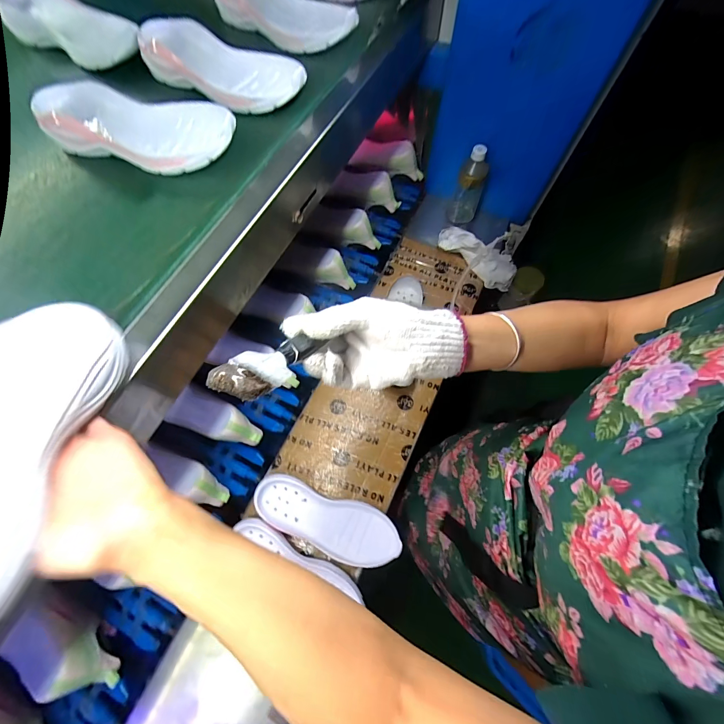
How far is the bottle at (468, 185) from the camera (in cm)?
74.6
